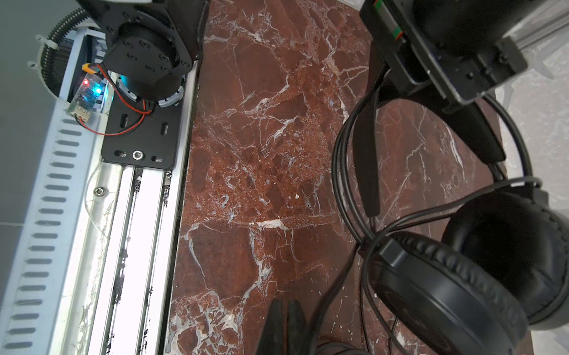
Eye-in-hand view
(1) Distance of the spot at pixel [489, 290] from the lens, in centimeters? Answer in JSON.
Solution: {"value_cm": 14.5}
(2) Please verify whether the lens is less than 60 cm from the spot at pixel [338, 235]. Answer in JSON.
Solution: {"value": true}
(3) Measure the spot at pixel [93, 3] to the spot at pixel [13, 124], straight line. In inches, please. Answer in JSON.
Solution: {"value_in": 6.8}
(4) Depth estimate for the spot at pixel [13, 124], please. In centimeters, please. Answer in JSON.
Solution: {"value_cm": 22.1}
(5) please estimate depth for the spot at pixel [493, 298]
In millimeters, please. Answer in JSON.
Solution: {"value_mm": 144}
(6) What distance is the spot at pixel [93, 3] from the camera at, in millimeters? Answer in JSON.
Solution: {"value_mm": 145}
